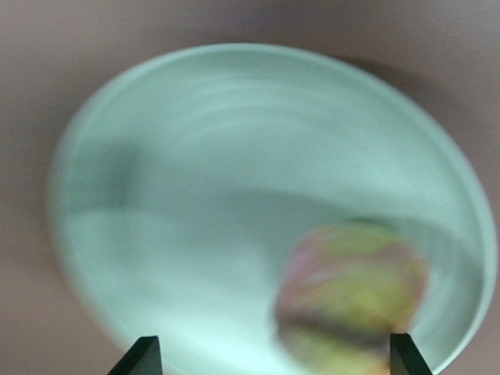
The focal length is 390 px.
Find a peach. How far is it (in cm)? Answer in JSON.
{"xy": [350, 306], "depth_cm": 15.8}
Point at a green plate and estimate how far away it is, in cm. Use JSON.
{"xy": [198, 210], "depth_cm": 21.5}
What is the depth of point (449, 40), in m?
0.158
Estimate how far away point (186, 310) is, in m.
0.250
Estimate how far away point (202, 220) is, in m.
0.218
